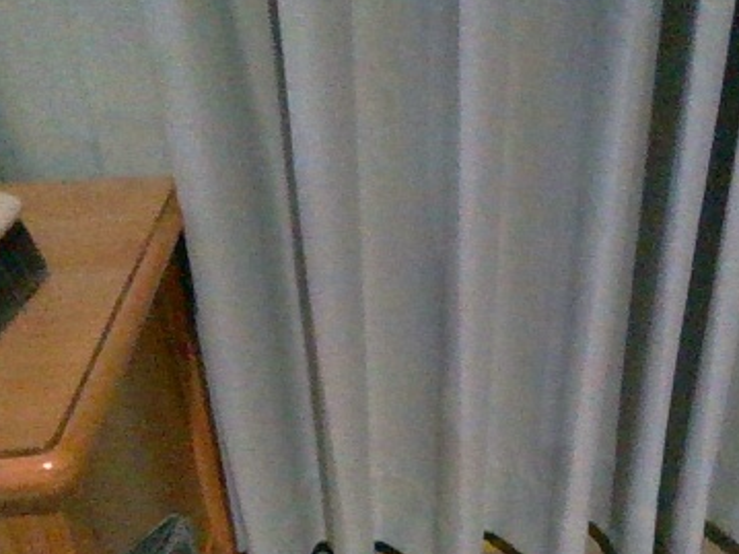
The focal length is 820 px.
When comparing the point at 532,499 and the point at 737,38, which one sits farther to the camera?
the point at 532,499

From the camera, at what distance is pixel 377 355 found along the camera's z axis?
838 millimetres

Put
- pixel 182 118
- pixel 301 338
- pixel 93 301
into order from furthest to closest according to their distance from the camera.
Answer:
pixel 301 338 → pixel 182 118 → pixel 93 301

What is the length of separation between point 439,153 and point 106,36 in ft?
0.969

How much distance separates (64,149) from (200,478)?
0.342m

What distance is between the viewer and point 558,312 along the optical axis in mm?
818

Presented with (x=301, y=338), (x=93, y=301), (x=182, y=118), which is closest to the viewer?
(x=93, y=301)

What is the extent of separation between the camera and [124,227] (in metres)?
0.649

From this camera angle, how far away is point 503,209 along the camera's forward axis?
0.773 m

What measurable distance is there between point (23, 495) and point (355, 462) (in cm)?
46.0

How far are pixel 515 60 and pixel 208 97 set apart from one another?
0.261 metres

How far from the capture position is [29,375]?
0.464m

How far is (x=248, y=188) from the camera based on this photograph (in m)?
0.735

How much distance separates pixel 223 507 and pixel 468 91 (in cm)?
50.9

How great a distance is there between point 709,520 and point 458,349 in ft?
1.576

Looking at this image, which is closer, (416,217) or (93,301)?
(93,301)

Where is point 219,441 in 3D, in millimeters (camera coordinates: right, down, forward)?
(-153, 170, 849)

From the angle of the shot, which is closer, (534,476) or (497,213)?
(497,213)

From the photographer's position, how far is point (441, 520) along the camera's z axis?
0.862 meters

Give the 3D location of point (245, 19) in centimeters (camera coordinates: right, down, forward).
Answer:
(-9.8, -20.7, 70.4)

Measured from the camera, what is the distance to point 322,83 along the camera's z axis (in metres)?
0.683

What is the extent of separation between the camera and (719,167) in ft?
2.516

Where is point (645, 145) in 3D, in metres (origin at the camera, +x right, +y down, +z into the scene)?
(0.248, -0.119, 0.730)
